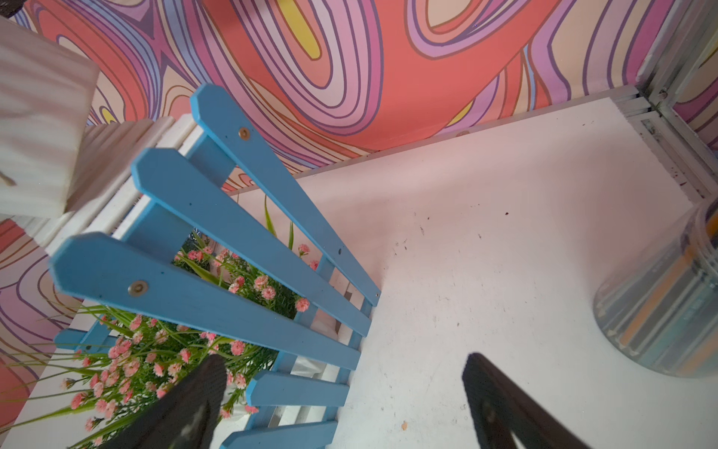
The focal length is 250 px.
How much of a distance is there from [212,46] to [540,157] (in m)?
0.516

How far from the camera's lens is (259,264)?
0.517ft

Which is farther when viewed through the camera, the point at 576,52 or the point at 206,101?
the point at 576,52

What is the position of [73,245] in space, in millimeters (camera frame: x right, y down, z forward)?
(-96, 7, 88)

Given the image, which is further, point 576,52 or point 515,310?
point 576,52

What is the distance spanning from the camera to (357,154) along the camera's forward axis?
0.523 meters

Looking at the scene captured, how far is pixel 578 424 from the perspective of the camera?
0.723ft

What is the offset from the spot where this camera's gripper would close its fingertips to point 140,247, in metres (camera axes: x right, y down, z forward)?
(-0.091, -0.041, 0.015)

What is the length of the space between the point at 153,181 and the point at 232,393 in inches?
6.71

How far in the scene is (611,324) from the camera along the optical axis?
0.226 metres

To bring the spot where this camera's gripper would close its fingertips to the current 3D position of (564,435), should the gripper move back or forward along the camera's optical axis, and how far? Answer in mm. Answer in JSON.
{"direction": "back", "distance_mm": 37}

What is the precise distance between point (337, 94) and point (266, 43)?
0.421 ft

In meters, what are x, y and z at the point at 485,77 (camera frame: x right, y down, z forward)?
(0.215, -0.212, 0.389)

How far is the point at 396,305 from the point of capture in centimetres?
33.0

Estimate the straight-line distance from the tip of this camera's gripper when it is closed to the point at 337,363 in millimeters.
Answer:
197

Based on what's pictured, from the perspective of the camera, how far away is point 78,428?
0.436 meters

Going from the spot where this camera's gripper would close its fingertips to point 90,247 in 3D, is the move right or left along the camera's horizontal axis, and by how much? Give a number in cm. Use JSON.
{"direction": "left", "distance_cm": 9.4}

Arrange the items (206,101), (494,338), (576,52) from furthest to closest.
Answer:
(576,52)
(494,338)
(206,101)

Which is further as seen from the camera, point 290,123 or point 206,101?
point 290,123

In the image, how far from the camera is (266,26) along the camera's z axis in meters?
0.367

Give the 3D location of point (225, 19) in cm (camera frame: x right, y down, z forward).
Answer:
(-17.6, -27.7, 36.5)

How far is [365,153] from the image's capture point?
519 mm

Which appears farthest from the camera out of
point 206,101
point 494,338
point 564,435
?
point 494,338

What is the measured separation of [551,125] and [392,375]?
15.80 inches

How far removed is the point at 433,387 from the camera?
27.3 centimetres

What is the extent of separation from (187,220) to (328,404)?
239 millimetres

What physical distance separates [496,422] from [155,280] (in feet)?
0.459
